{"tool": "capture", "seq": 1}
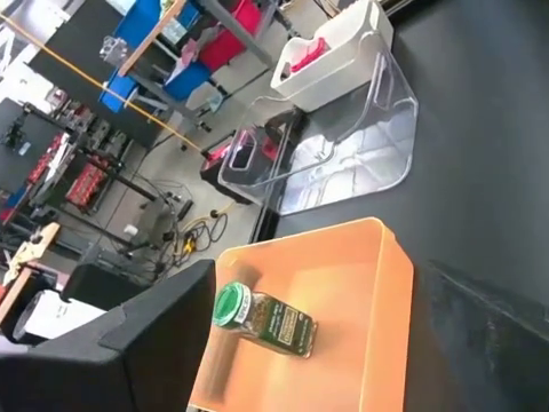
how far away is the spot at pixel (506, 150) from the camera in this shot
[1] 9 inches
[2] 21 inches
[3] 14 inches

3

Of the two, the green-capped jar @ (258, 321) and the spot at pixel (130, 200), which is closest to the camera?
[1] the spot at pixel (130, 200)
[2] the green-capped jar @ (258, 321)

2

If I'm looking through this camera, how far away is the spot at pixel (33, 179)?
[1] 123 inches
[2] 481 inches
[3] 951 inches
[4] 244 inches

1

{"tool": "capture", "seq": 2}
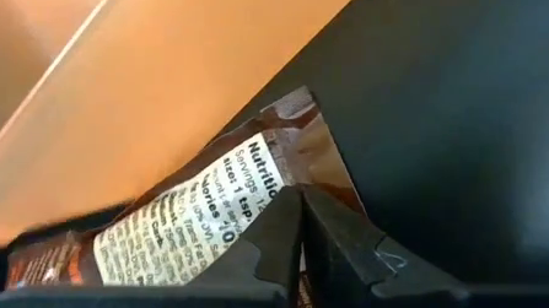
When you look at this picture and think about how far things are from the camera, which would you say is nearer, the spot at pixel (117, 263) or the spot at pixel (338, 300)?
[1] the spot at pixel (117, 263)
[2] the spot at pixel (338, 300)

2

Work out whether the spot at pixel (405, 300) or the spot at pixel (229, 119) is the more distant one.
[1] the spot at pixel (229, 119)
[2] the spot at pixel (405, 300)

1

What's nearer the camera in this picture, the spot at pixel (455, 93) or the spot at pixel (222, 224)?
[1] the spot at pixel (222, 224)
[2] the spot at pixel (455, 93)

2

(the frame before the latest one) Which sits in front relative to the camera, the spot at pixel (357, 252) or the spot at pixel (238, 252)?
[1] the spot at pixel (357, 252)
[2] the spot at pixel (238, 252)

1

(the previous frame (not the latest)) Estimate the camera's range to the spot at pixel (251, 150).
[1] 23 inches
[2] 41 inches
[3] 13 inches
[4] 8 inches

1

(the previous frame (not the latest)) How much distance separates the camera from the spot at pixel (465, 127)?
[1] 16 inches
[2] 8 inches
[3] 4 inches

1

